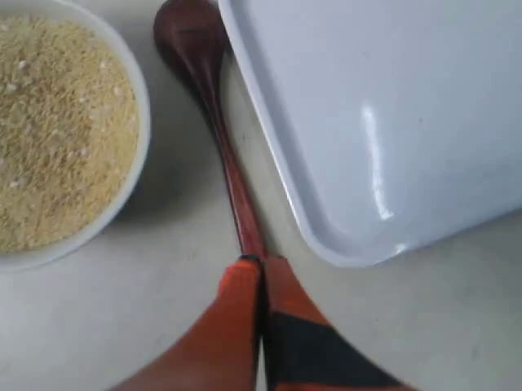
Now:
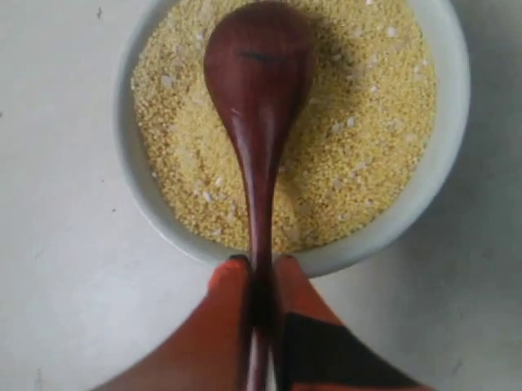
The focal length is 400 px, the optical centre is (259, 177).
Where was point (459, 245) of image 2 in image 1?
[175, 250]
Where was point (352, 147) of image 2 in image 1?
[79, 172]
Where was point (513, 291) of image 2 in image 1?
[205, 285]
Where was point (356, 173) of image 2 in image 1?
[77, 193]
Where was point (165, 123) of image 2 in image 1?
out of view
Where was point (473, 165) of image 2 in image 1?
[193, 193]
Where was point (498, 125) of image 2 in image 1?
[214, 165]
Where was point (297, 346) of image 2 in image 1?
on the gripper
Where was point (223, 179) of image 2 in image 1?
out of view
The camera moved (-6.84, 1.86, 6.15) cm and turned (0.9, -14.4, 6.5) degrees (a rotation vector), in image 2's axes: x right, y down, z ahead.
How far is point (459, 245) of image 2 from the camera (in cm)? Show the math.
Same point in image 1: (175, 250)
Lens distortion: small
With the camera's turn undone = (175, 250) rotated by (-0.9, 14.4, -6.5) degrees = (285, 258)
Shift in x = 285 − 459 = -174 px
Pixels from centre = 285 − 259 = 26 px
Depth = (focal length × move right − pixels from centre × move ahead) ÷ shift = (400 × (-6.84) − 26 × 6.15) ÷ (-174) = (-2736 − 159.9) ÷ (-174) = -2895.9 ÷ (-174) = 16.6 cm
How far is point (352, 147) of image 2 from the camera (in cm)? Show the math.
Same point in image 1: (79, 172)
Lens distortion: small
With the camera's turn undone = (79, 172) rotated by (-0.9, 14.4, -6.5) degrees = (190, 192)
Shift in x = 190 − 352 = -162 px
Pixels from centre = 190 − 259 = -69 px
Depth = (focal length × move right − pixels from centre × move ahead) ÷ shift = (400 × (-6.84) − (-69) × 6.15) ÷ (-162) = (-2736 − (-424.35)) ÷ (-162) = -2311.65 ÷ (-162) = 14.3 cm
